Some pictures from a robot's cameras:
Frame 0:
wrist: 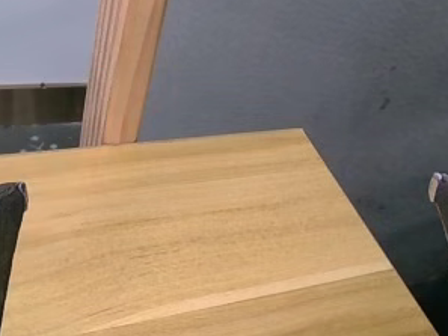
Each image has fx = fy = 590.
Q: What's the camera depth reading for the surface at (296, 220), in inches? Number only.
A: 12
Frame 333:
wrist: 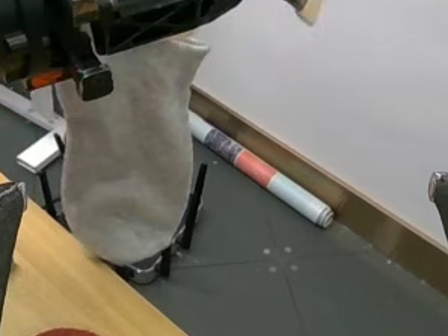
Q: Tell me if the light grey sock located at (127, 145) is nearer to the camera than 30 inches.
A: Yes
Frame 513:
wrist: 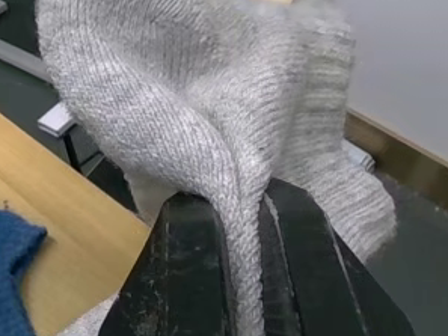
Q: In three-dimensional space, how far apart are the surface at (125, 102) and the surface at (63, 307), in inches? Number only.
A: 8
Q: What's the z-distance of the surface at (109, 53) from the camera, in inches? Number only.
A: 4
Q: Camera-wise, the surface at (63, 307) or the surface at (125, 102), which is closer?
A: surface at (125, 102)
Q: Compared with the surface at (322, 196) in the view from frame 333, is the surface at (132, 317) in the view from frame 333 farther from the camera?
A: No
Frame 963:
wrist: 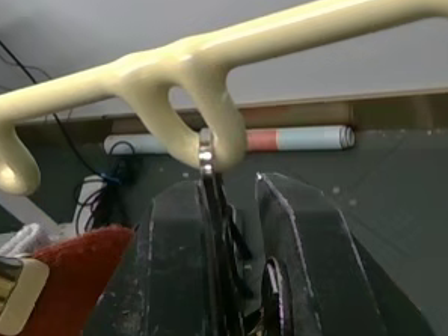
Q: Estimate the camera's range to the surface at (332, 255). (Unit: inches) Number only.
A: 3
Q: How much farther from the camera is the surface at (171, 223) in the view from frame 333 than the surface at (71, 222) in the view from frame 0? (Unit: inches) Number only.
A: 4
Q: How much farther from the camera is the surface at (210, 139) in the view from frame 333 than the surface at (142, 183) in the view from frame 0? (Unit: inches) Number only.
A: 43
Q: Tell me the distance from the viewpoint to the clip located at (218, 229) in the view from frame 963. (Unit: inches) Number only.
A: 3
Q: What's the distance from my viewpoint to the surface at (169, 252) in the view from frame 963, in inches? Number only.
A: 3
